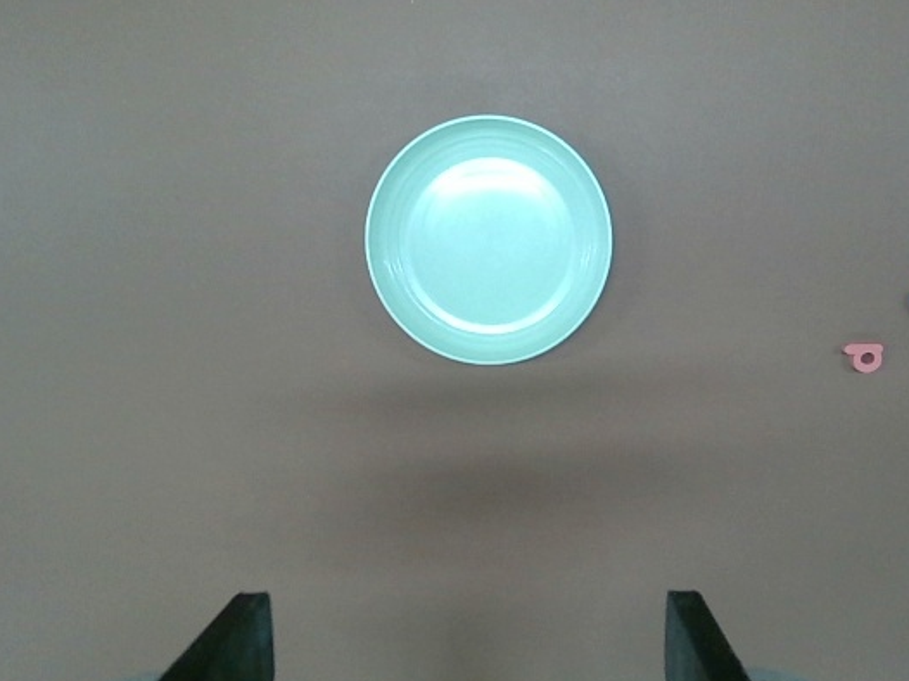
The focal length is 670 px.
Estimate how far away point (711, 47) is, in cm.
52.7
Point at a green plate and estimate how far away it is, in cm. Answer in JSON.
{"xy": [486, 223], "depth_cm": 55.1}
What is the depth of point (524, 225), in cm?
55.1
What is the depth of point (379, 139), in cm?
54.3
